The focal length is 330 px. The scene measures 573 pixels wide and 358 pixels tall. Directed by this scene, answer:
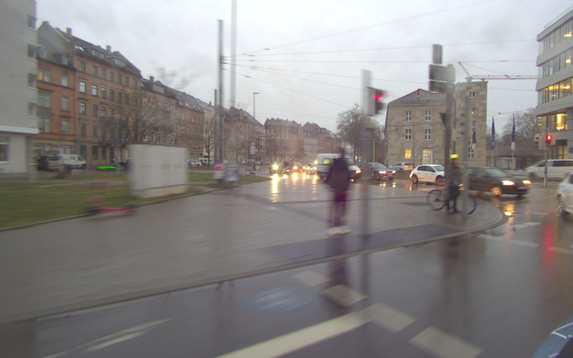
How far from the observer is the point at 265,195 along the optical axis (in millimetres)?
13774

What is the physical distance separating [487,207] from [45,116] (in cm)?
5940

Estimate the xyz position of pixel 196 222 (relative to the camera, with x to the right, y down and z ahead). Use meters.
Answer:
(-2.04, 0.95, 7.71)

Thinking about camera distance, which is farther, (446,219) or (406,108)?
(406,108)

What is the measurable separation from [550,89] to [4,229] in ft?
198

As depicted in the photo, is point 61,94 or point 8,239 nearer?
point 8,239

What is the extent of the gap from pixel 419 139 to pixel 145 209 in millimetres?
63290

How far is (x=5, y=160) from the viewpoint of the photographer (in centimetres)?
3227

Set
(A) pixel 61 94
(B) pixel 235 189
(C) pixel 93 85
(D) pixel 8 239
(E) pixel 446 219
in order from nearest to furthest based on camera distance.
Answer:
(D) pixel 8 239 < (E) pixel 446 219 < (B) pixel 235 189 < (A) pixel 61 94 < (C) pixel 93 85

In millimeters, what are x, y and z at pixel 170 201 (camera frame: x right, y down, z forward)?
(-3846, 695, 11208)

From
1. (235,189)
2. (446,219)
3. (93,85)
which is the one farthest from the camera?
(93,85)

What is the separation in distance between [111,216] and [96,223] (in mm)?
861

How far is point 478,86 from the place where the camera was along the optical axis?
194ft

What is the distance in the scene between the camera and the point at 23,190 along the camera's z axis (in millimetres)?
14517

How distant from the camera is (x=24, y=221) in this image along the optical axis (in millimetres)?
7258

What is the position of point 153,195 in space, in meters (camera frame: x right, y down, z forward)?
(-4.62, 0.54, 11.81)

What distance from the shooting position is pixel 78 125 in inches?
2227

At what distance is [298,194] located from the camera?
14.3 metres

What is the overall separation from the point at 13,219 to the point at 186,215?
3.64 m

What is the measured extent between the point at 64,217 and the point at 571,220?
1318cm

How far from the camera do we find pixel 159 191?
12.2 m

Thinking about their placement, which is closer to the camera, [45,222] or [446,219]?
[45,222]

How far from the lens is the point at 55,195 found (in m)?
12.8
